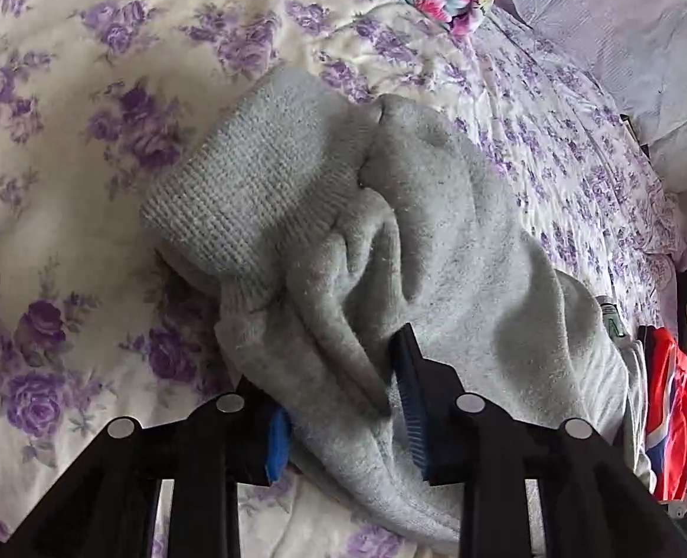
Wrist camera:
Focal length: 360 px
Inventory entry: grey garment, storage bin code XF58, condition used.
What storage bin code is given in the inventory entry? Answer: The storage bin code is XF58.
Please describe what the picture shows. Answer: A black two-jawed gripper is holding a bunched grey knitted garment above a cream fabric printed with purple flowers.
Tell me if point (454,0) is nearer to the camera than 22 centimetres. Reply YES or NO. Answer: NO
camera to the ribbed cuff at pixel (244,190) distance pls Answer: The z-distance from the camera to the ribbed cuff at pixel (244,190) is 8.7 centimetres.
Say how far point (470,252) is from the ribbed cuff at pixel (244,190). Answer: Between point (470,252) and the ribbed cuff at pixel (244,190), the distance is 10.4 centimetres.
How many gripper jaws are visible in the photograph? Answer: Two gripper jaws are visible.
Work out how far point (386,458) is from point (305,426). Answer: Point (386,458) and point (305,426) are 3.0 centimetres apart.
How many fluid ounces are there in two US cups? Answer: There are 16 US fluid ounces in two US cups.
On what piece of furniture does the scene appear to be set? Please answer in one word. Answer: Bed
